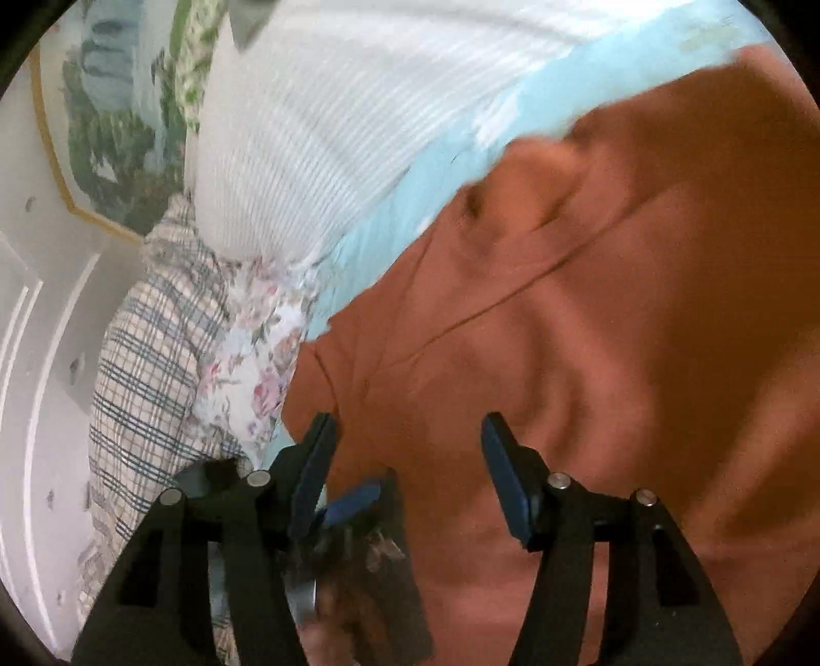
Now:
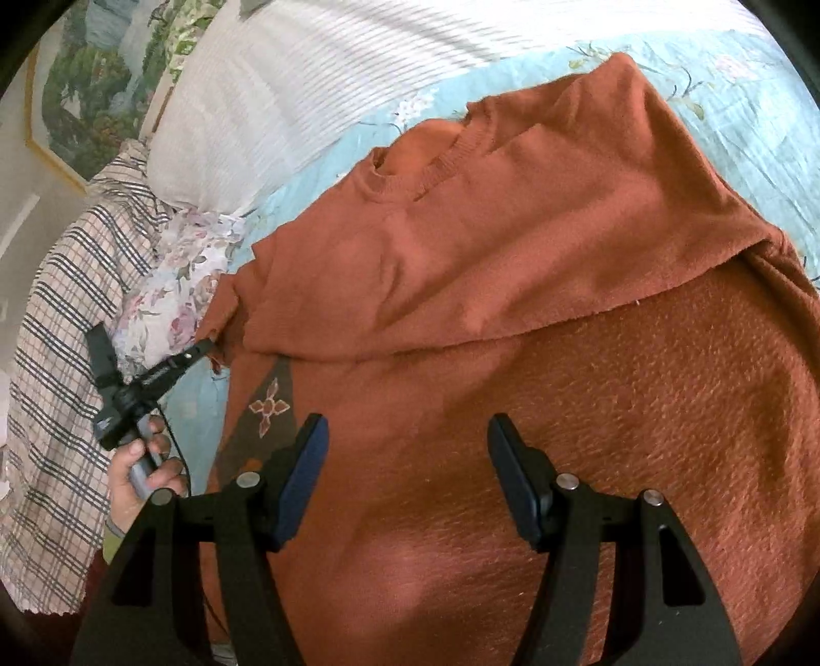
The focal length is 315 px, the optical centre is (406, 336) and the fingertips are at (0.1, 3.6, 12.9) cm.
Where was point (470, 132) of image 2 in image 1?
[597, 167]
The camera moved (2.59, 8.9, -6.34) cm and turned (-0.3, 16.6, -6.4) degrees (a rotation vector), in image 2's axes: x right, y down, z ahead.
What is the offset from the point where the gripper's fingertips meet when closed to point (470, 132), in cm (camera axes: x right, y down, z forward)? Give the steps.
Match in image 1: (597, 167)
Lens distortion: too large to triangulate
Depth ~ 24.5 cm
Right of the camera ~ 5.9 cm
Down from the camera ~ -19.0 cm
From the fingertips = (right, down, depth) - fingertips = (5.9, -19.0, 24.5) - (0.1, 3.6, 12.9) = (5.8, -22.6, 11.6) cm
If I closed now, would that point be between the fingertips? no
